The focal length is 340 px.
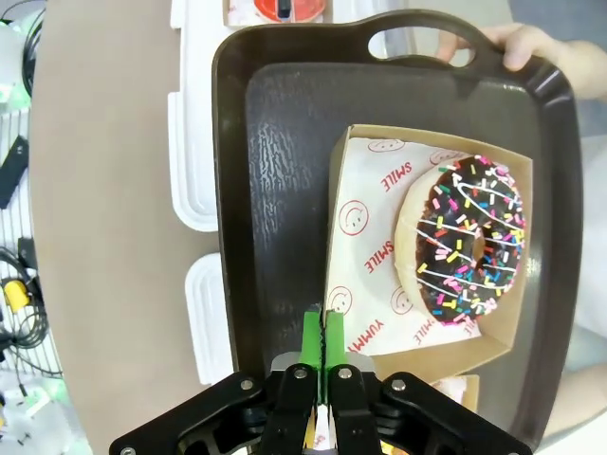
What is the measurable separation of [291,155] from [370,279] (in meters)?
0.10

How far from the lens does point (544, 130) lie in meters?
0.24

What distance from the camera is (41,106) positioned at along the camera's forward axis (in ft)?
1.27

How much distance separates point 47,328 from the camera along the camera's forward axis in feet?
1.83

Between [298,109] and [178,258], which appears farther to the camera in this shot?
[178,258]

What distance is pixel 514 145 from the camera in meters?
0.24

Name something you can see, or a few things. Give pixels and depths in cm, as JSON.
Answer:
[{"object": "sprinkled chocolate donut", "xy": [471, 245], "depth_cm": 14.7}]

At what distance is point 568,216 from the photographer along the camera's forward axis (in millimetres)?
235

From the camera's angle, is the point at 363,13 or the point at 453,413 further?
the point at 363,13

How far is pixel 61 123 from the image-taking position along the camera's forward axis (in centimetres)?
39.5

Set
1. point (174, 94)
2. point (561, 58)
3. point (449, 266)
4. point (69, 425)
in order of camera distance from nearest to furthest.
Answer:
point (449, 266), point (561, 58), point (174, 94), point (69, 425)

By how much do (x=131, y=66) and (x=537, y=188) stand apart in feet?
1.67

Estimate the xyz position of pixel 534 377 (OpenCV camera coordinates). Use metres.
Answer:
(0.234, 0.145, 0.273)

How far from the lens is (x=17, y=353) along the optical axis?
1.798ft

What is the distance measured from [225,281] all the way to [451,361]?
141 mm

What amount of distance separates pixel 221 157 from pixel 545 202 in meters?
0.27

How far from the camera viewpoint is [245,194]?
8.37 inches

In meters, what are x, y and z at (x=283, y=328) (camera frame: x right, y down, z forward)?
(-0.015, 0.064, 0.231)
